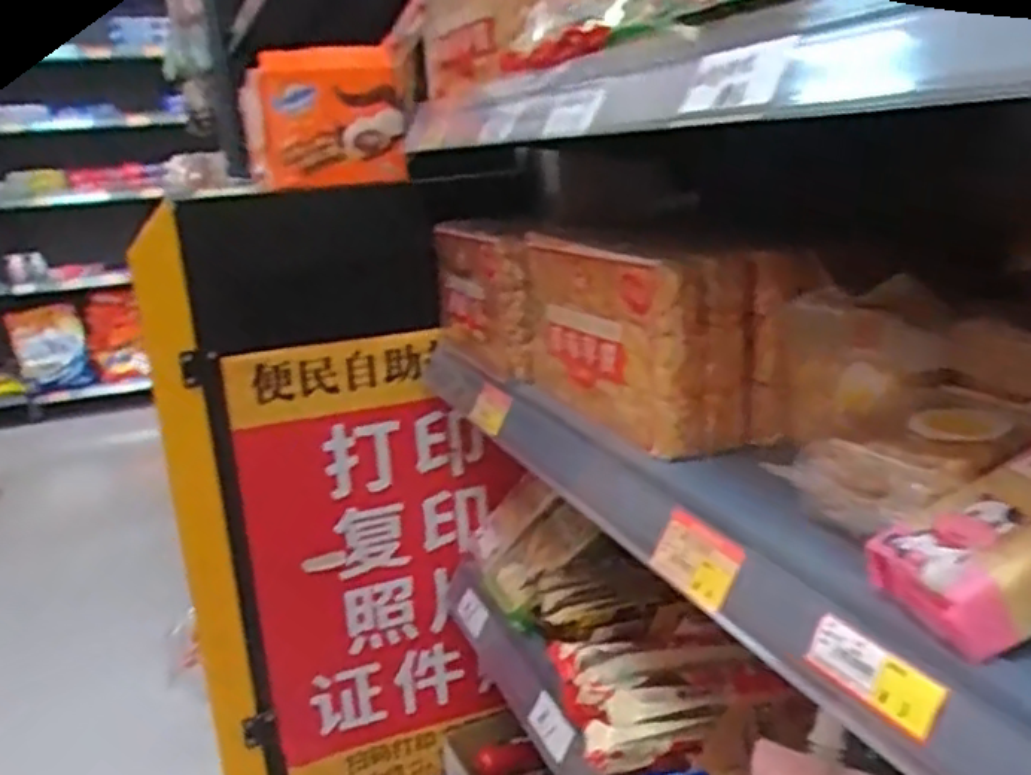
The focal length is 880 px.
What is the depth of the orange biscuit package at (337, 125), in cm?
92.9
